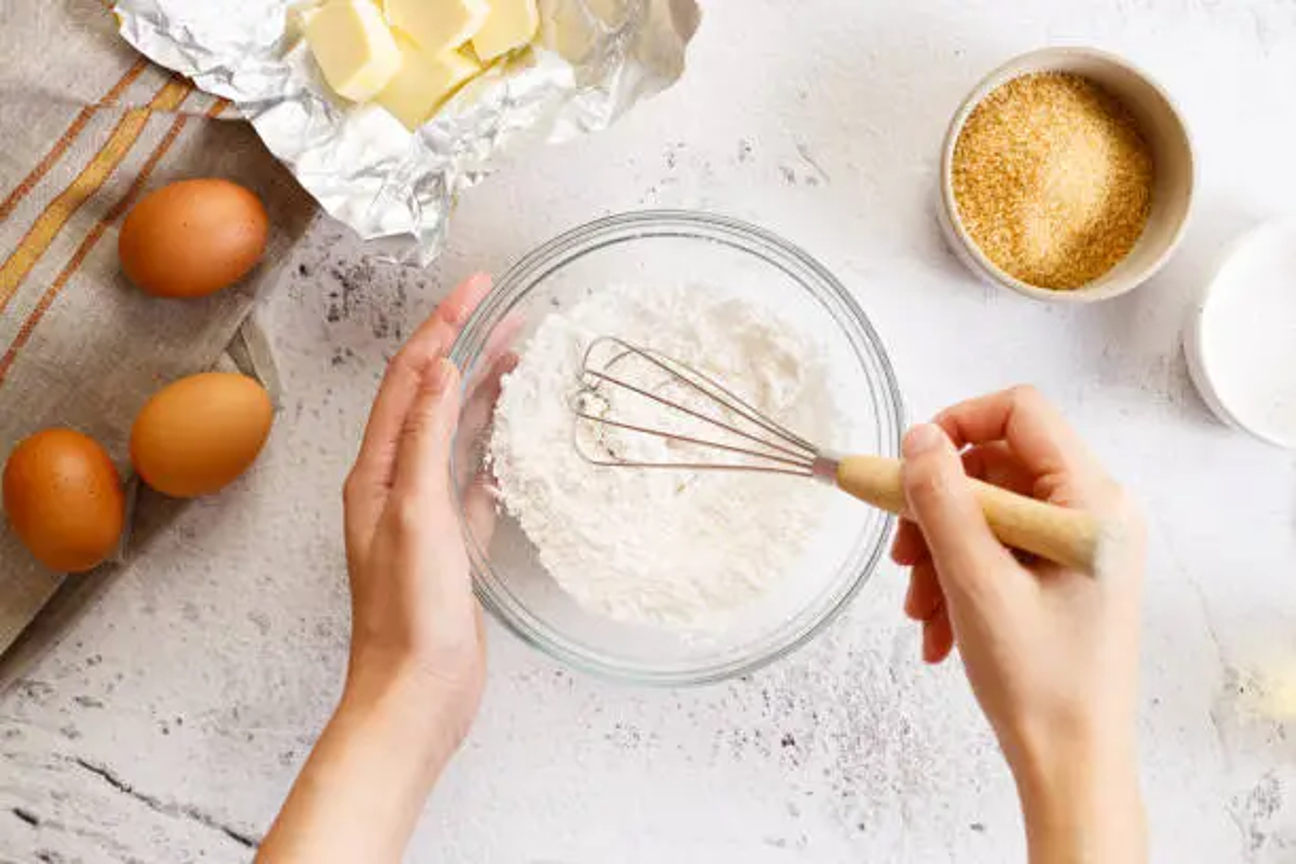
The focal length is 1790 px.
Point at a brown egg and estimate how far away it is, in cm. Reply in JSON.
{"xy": [193, 238], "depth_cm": 64.0}
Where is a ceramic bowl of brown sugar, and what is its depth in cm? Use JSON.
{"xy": [1066, 176], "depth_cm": 66.8}
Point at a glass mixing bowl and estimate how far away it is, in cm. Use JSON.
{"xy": [651, 267], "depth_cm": 68.4}
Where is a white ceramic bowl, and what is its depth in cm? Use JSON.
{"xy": [1163, 185], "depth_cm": 67.3}
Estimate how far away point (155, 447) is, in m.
0.638
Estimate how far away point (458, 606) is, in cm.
63.3
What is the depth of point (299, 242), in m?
0.679
